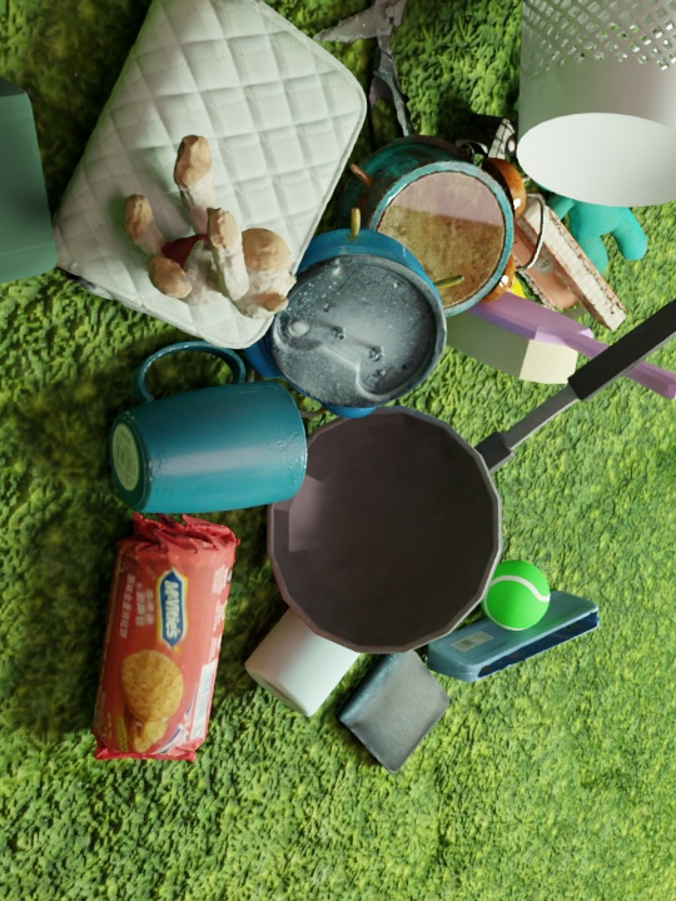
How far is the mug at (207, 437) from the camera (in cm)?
73.5
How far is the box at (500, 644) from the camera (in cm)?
109.7
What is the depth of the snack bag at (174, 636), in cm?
76.1
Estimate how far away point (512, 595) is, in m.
1.038
